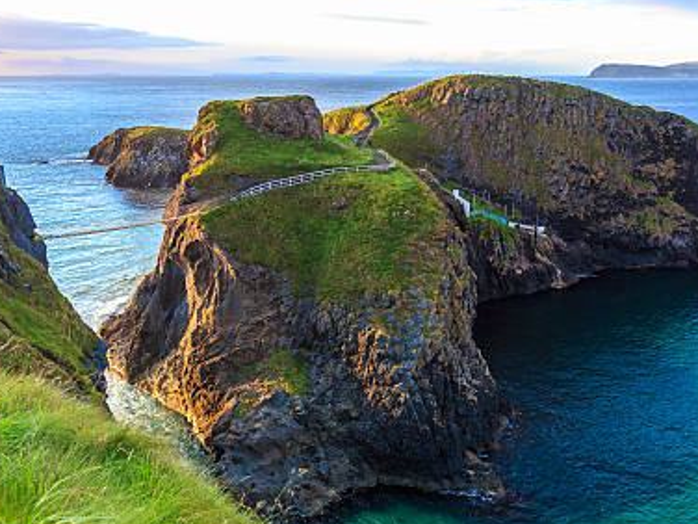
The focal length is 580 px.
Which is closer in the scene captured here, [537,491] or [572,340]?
[537,491]

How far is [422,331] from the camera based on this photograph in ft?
128

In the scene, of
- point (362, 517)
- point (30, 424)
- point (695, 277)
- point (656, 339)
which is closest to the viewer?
point (30, 424)

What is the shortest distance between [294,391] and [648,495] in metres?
22.6

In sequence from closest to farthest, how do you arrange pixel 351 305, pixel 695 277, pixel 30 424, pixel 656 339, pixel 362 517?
1. pixel 30 424
2. pixel 362 517
3. pixel 351 305
4. pixel 656 339
5. pixel 695 277

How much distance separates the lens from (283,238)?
47527 millimetres

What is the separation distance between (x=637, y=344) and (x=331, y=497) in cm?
3684

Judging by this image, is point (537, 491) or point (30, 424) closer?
point (30, 424)

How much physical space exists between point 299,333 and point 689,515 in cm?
2674

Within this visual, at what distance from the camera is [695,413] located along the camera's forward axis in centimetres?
4172

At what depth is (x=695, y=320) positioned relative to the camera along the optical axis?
61049 mm

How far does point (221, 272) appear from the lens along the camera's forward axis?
45.2 m

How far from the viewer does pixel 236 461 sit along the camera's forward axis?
3520 cm

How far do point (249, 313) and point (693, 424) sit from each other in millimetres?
33001

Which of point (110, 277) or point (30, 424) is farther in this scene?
point (110, 277)

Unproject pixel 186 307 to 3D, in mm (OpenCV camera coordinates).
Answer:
(-13141, 3761, 47520)

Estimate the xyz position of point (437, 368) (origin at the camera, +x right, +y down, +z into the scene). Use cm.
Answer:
(587, 708, 3798)

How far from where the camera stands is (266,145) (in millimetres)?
61449

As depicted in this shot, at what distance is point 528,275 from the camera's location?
7421cm

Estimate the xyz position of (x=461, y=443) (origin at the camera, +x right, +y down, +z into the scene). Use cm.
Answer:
(728, 1170, 3672)

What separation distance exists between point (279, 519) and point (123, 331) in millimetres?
26728

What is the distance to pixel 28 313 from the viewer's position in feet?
96.5

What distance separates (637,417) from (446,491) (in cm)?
1704
